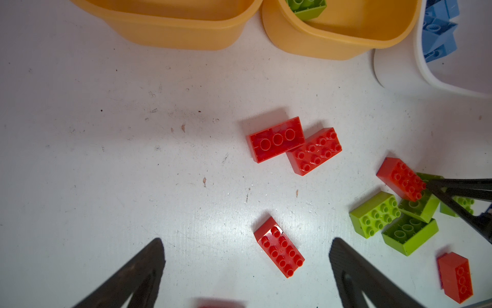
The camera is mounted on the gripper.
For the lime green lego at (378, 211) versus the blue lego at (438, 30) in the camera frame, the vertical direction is down.
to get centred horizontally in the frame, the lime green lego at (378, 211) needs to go left.
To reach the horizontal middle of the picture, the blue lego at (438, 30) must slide left.
